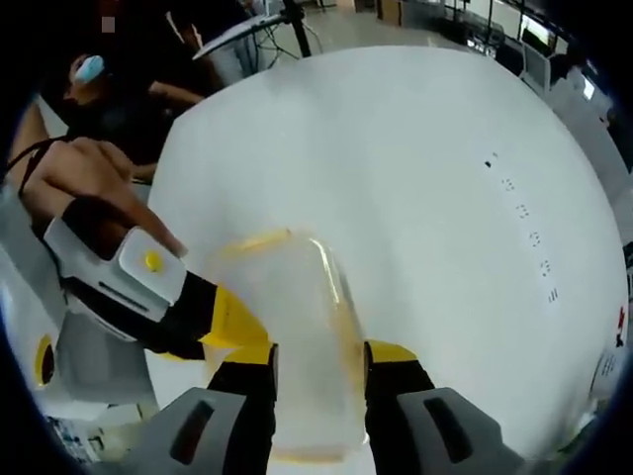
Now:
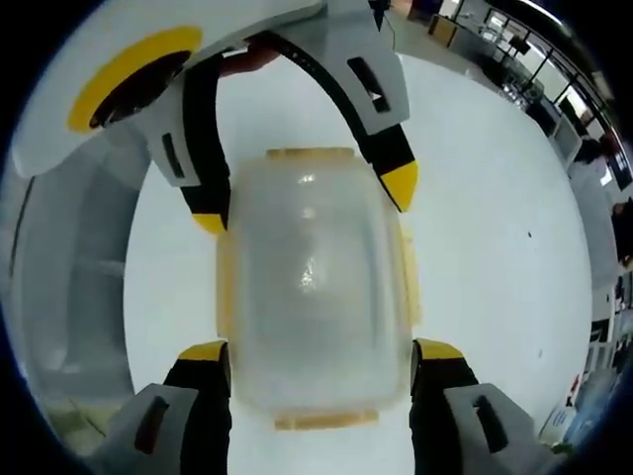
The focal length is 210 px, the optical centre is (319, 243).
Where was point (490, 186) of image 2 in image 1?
[417, 134]
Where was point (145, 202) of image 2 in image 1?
hidden
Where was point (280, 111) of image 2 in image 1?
[217, 152]
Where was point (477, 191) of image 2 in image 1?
[398, 145]
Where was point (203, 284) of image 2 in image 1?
hidden
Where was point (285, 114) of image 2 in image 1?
[221, 153]
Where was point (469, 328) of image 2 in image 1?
[412, 283]
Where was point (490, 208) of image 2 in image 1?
[418, 154]
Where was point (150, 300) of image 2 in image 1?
hidden
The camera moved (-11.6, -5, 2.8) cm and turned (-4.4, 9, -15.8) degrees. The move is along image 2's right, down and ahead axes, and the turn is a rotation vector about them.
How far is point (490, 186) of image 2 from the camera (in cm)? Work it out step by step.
Same point in image 1: (417, 134)
Lens distortion: too large to triangulate
Depth by eye ≈ 22.8 cm
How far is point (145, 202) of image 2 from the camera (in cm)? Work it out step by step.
Same point in image 1: hidden, so can't triangulate
Depth by eye ≈ 19.5 cm
